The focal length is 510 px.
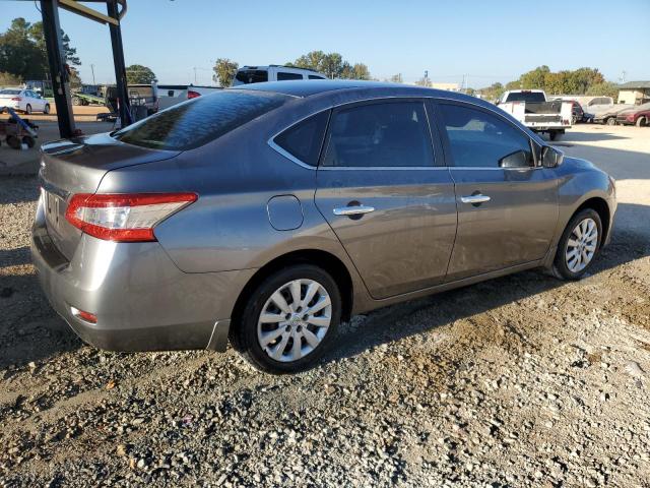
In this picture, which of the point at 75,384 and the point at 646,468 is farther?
the point at 75,384

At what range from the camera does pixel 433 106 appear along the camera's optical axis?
142 inches

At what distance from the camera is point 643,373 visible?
130 inches

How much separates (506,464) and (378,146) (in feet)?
6.42

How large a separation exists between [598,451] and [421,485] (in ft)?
3.18

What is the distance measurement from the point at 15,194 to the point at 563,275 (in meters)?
7.78

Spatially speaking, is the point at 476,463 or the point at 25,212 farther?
the point at 25,212

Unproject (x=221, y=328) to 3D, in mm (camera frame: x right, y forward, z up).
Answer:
(-555, 2742, -456)

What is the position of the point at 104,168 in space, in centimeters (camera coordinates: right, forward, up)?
(-109, 252, 37)

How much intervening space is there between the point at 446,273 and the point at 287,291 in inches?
51.8

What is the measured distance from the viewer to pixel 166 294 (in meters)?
2.53

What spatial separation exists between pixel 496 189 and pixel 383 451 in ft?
7.16

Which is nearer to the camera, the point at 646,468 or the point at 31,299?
the point at 646,468

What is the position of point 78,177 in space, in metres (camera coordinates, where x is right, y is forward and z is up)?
(-1.25, 2.60, 0.34)

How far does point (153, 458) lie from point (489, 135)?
3245mm

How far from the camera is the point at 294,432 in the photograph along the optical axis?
261 cm

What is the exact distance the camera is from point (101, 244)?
95.8 inches

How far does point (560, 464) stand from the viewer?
96.5 inches

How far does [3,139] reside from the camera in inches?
538

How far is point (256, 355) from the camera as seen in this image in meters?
2.93

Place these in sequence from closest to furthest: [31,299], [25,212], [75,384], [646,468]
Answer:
[646,468], [75,384], [31,299], [25,212]

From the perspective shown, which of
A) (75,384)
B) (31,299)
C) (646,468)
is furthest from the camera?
(31,299)

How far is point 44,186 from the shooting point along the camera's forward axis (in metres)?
3.05
